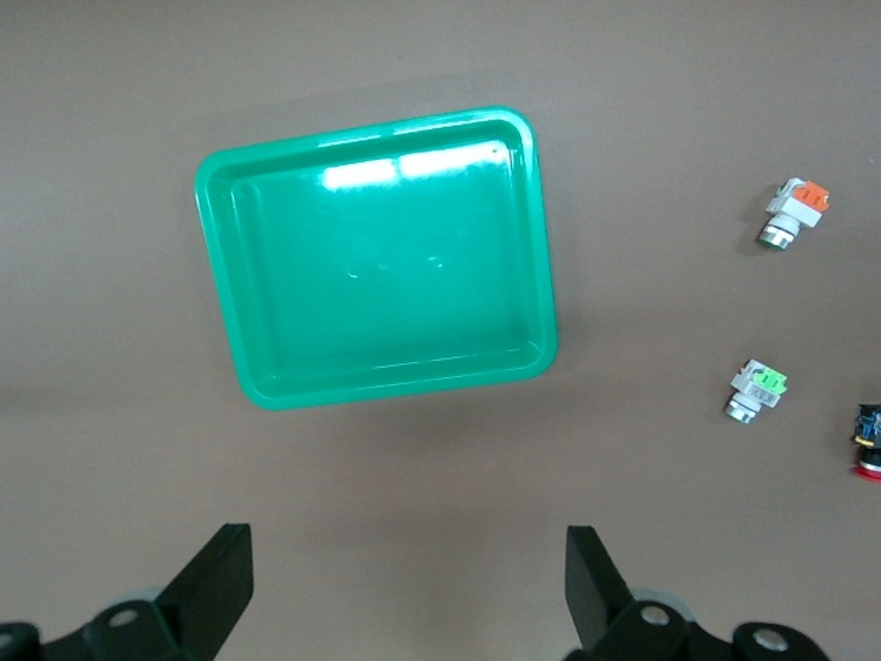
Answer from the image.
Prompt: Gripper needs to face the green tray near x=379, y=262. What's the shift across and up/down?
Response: Correction is 5.8 cm to the left and 10.4 cm up.

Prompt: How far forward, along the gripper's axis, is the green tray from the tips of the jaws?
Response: Around 39.7 cm forward.

